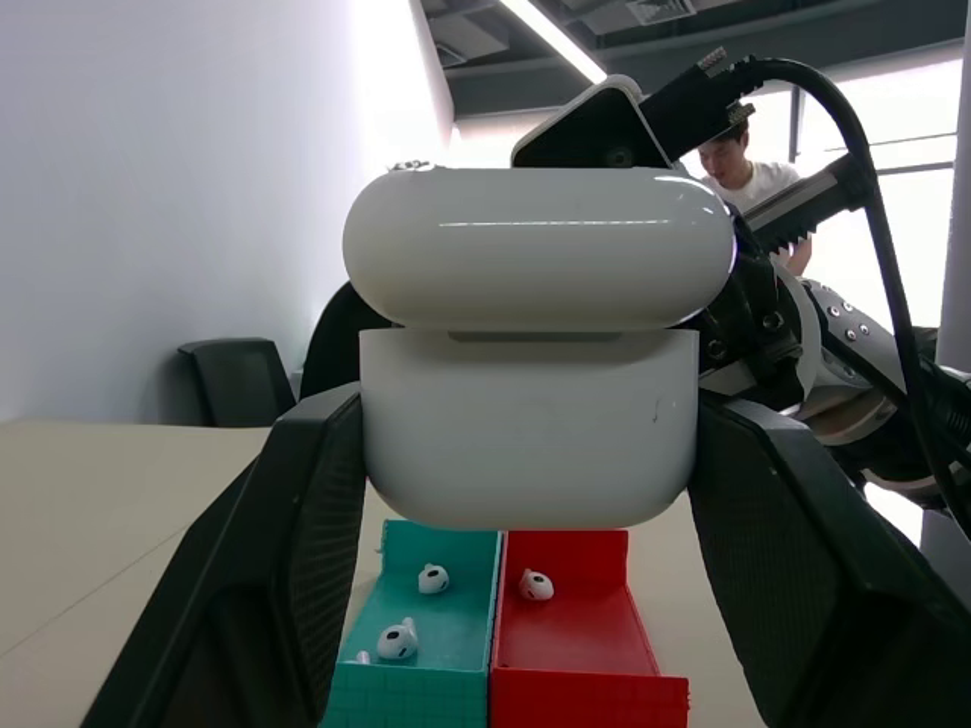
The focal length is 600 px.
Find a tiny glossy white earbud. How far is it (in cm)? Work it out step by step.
Position in the image: (399, 640)
Endpoints: (378, 653), (415, 633)
Apparent size = sqrt((415 - 378)^2 + (653 - 633)^2) = 42 px
Physical size ≈ 1.8 cm
Depth = focal length * physical size / apparent size = 600 * 1.8 / 42 = 25.7 cm
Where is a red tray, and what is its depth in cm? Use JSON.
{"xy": [615, 686], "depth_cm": 16.8}
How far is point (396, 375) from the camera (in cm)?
8.6
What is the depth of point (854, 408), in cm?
25.3
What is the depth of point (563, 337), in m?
0.085
